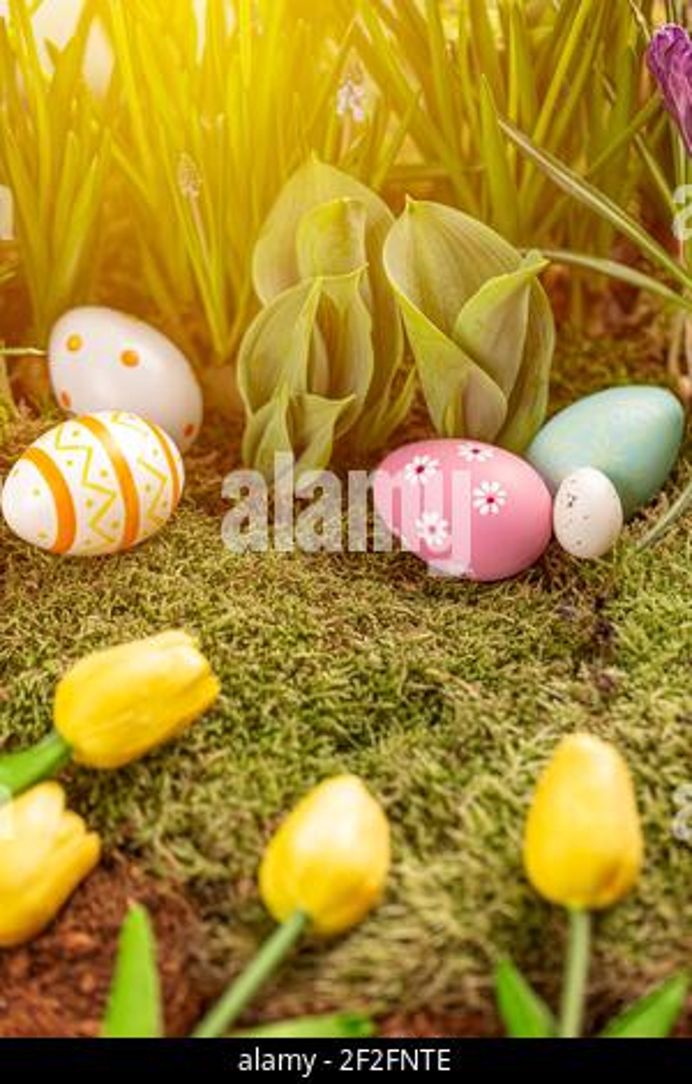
A grasp on the pink egg with flower decoration at (464, 508) requires a jaw opening of about 0.04 meters.
The true width of the teal speckled egg at (614, 441) is 0.04 meters.
Of the two, the pink egg with flower decoration at (464, 508) and the tulip stem at (252, 979), the farther is the pink egg with flower decoration.
The breadth of the yellow tulip bud at (584, 826) is about 0.03 meters.
The physical length of the yellow tulip bud at (584, 826) comes to roughly 0.05 meters.
The overall length of the white egg with polka dots at (123, 372) works out to 0.06 meters.
